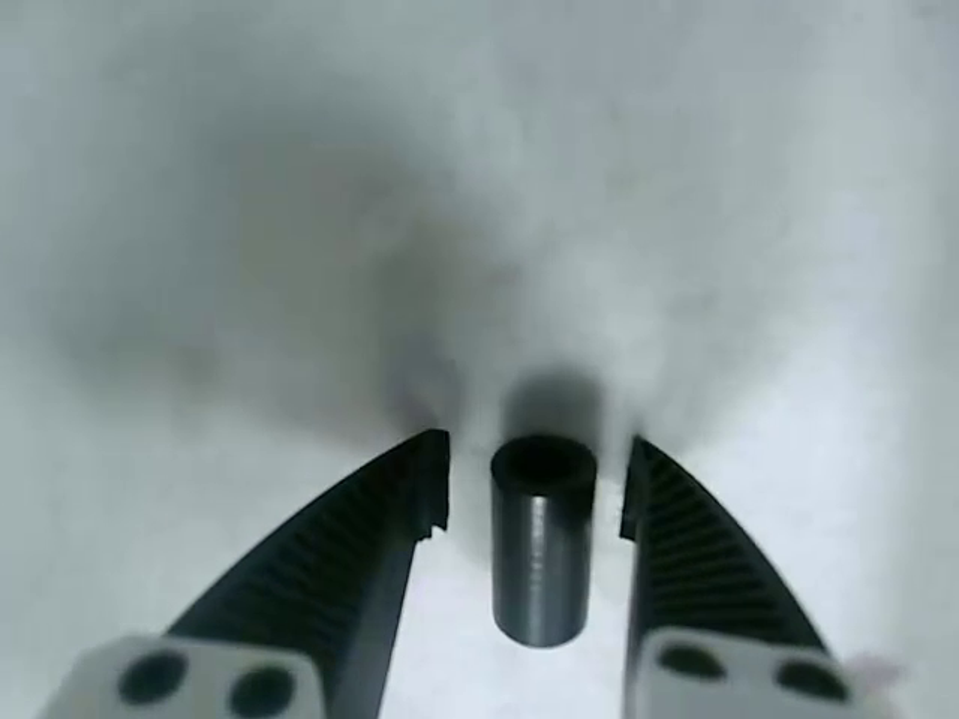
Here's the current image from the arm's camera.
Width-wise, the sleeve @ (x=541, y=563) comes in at 1.9 centimeters.
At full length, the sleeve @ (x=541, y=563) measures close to 4.3 centimeters.
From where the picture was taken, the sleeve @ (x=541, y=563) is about 12.9 centimeters away.
